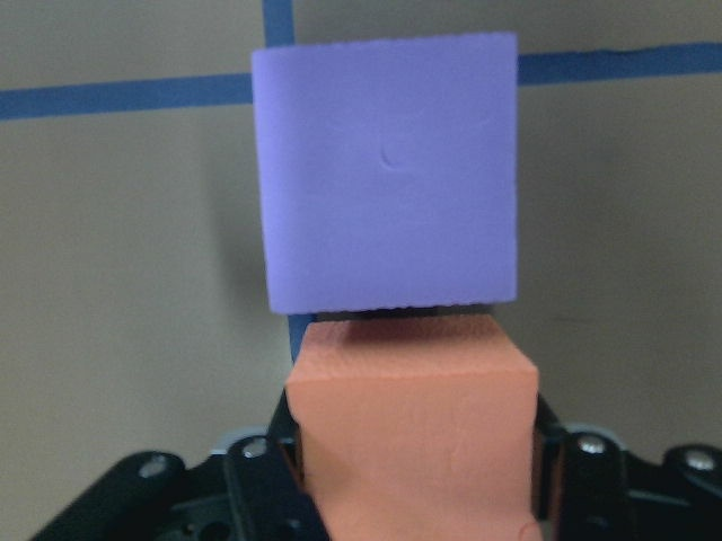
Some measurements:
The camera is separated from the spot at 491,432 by 12 cm.
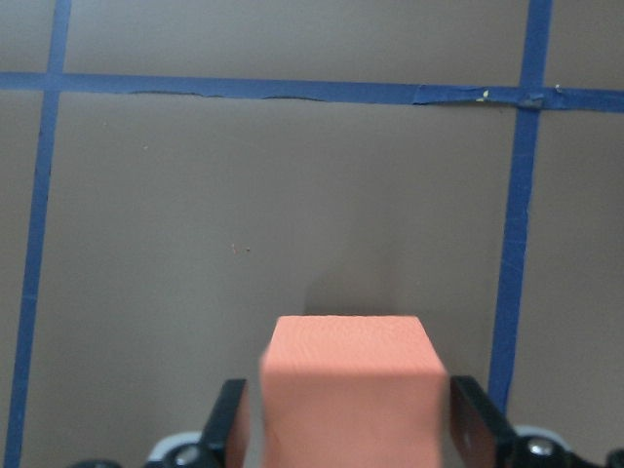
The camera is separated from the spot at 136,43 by 24 cm.
